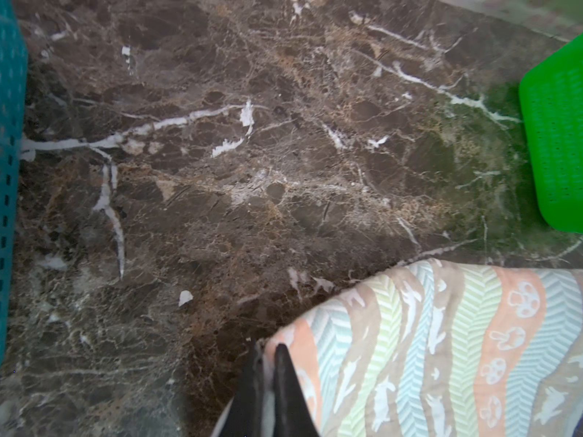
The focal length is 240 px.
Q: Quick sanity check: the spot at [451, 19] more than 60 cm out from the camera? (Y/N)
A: N.
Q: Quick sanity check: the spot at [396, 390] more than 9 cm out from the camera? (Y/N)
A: Y.
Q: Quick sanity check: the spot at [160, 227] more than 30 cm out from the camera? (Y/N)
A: N.
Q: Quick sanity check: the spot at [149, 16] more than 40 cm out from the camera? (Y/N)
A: N.
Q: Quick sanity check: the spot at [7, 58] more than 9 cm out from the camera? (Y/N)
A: Y.
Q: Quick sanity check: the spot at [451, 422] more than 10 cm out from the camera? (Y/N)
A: Y.
